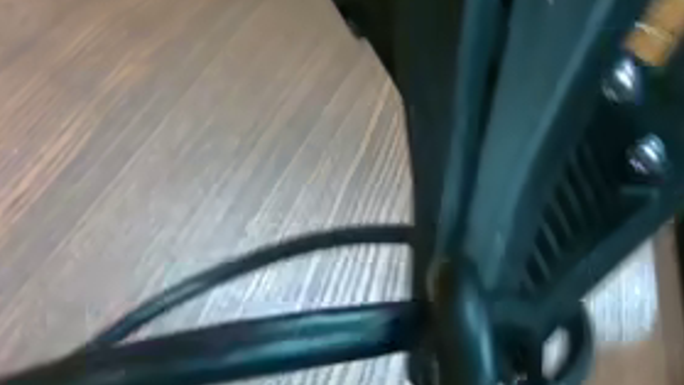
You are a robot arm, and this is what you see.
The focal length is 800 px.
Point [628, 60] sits 6 inches from the camera.
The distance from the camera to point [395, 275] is 16 inches.
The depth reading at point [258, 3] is 20 inches.
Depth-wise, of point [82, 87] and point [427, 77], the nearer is point [427, 77].
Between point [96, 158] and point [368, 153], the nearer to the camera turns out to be point [96, 158].
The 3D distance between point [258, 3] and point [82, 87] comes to 6 inches.
